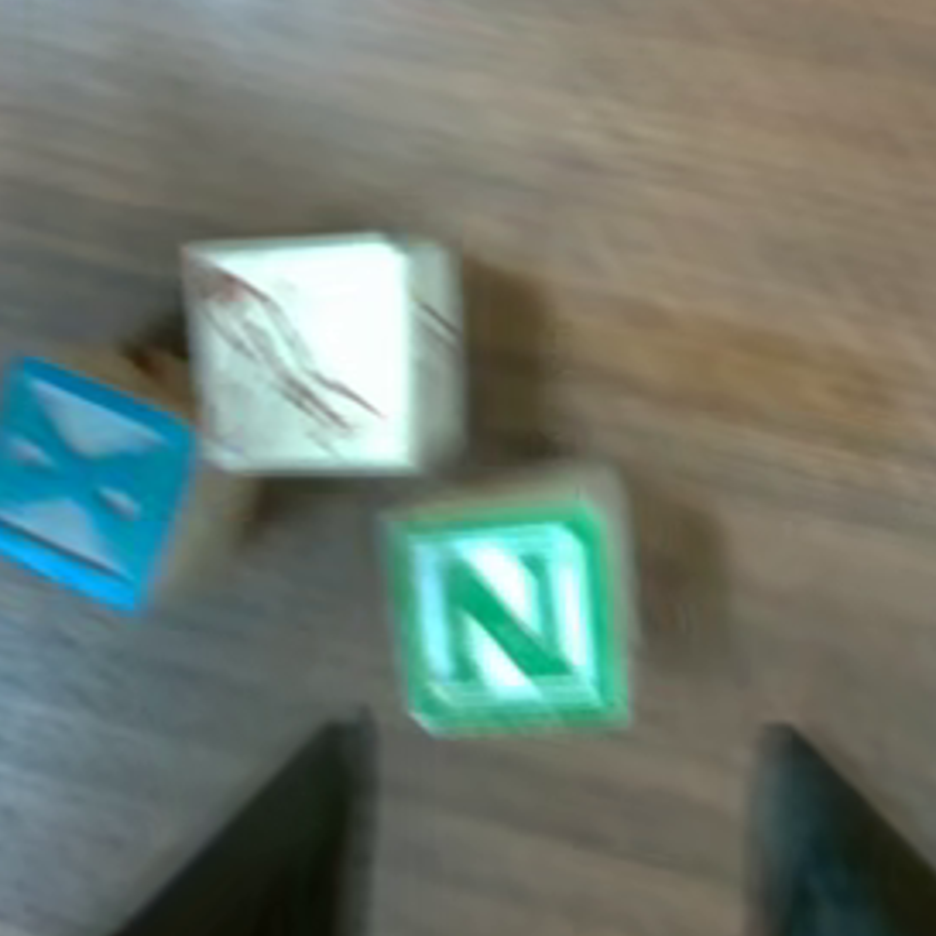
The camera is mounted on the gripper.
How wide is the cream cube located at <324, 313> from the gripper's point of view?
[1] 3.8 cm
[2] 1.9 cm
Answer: 1
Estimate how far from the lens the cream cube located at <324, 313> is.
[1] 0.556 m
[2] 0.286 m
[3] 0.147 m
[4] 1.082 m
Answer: 3
